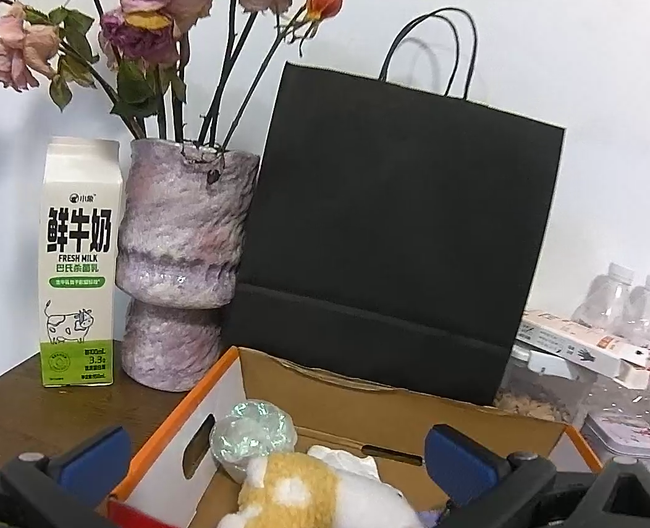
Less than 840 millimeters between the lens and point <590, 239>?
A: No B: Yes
B
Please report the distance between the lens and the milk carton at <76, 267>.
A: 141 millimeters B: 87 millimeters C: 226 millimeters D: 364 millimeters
D
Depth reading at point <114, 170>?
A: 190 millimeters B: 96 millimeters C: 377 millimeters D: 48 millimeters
C
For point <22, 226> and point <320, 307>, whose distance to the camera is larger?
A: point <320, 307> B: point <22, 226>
B
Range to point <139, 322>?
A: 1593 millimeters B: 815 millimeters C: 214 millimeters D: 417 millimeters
D
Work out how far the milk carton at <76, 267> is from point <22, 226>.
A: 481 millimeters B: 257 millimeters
B
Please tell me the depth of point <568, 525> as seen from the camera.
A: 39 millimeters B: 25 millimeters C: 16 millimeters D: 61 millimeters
D
